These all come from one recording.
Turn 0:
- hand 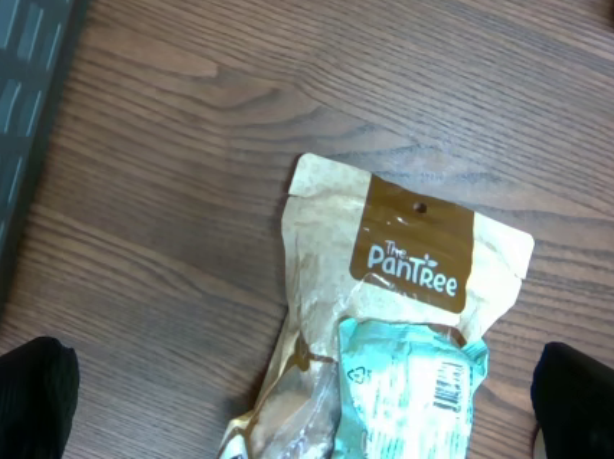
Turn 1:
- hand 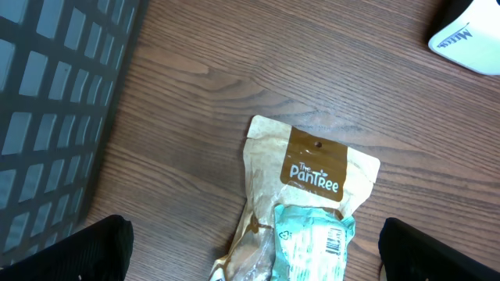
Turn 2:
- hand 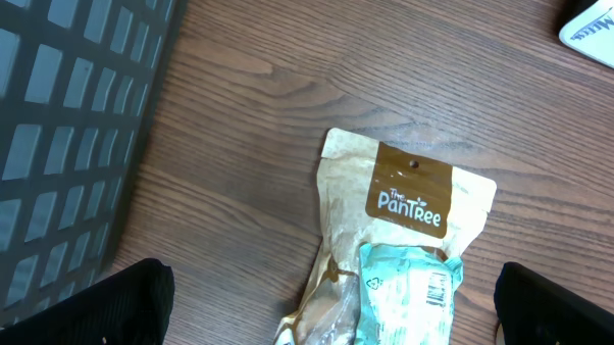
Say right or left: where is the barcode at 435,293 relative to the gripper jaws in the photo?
right
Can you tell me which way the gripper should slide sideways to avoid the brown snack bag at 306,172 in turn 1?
left
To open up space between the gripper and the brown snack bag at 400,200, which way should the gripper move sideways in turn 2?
left
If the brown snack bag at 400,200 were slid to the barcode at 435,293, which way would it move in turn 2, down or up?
down
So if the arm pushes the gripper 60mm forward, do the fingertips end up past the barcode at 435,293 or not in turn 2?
no
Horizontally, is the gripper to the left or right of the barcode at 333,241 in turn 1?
left
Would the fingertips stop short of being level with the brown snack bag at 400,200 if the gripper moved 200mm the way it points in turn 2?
no
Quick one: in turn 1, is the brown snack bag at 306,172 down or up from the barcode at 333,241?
up
